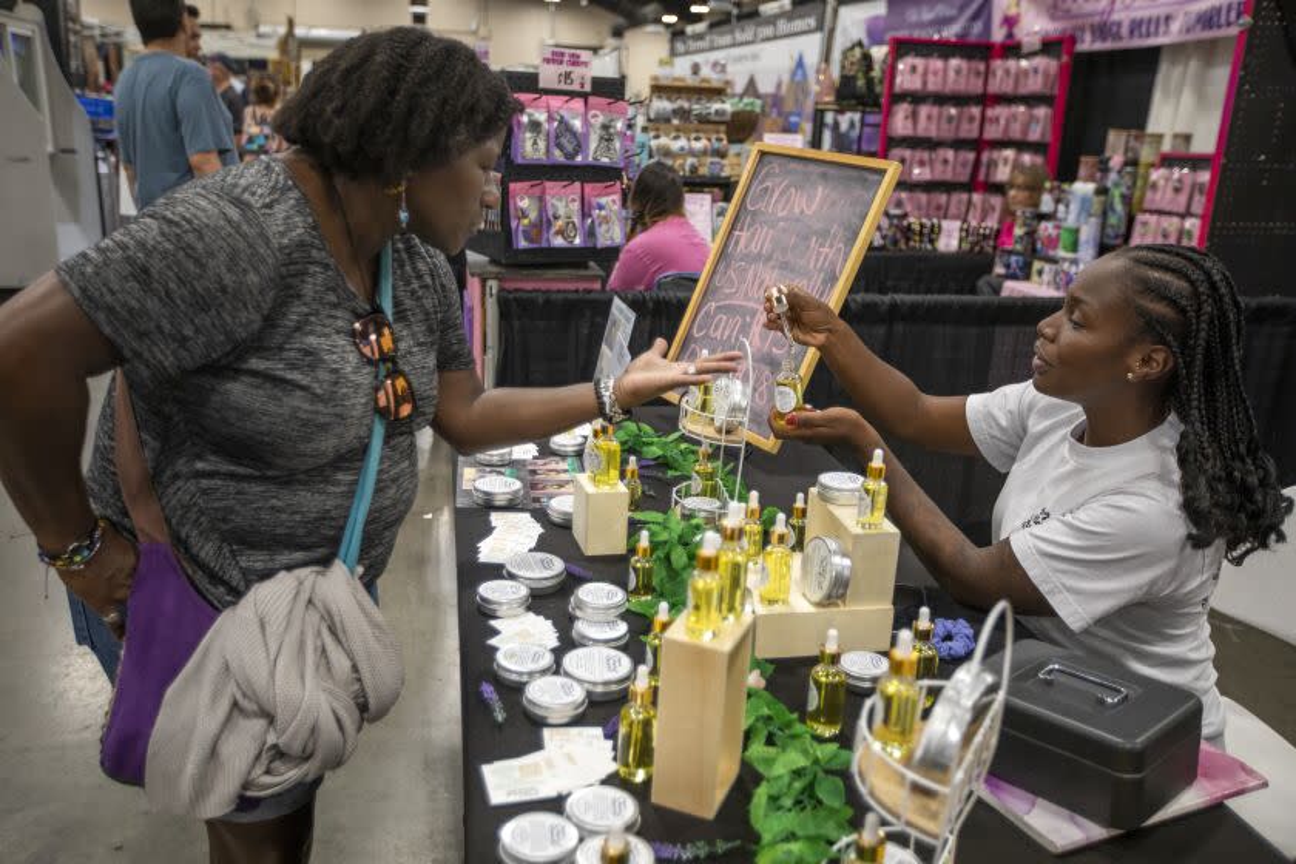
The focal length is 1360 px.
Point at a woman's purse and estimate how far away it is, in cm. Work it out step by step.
Pixel: (173, 591)
Endpoints: (99, 762), (386, 249)
Apparent size = √((386 - 99)² + (762 - 249)²) = 588 px
Physical size ≈ 68.0 cm
Distance from the camera = focal length · physical size / apparent size = 1360 · 68.0 / 588 = 157.3 cm
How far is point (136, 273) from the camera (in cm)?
143.7
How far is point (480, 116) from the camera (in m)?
1.626
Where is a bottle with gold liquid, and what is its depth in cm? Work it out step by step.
Pixel: (898, 701)
Endpoints: (895, 759), (906, 630)
Apparent size = √((906 - 895)² + (759 - 630)²) = 129 px
Physical size ≈ 11.9 cm
Distance from the camera = focal length · physical size / apparent size = 1360 · 11.9 / 129 = 125.5 cm
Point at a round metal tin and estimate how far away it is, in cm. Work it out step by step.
Pixel: (602, 810)
Endpoints: (563, 809), (637, 812)
Apparent size = √((637 - 563)² + (812 - 809)²) = 74 px
Physical size ≈ 8.0 cm
Distance from the camera = focal length · physical size / apparent size = 1360 · 8.0 / 74 = 147.0 cm
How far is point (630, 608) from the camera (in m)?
1.942
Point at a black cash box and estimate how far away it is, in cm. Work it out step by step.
Pixel: (1096, 735)
Endpoints: (986, 664), (1196, 778)
Apparent size = √((1196 - 986)² + (778 - 664)²) = 239 px
Physical size ≈ 26.7 cm
Distance from the camera = focal length · physical size / apparent size = 1360 · 26.7 / 239 = 151.9 cm
